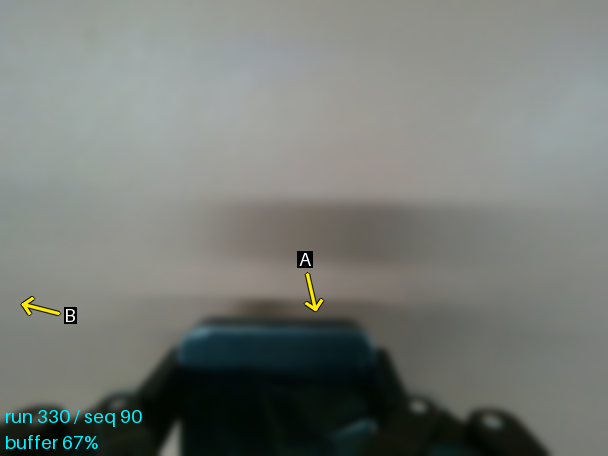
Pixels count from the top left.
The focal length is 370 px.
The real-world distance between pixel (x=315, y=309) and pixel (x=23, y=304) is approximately 145 mm.
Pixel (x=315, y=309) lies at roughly 188 mm from the camera.
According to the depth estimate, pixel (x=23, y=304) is 180 mm from the camera.
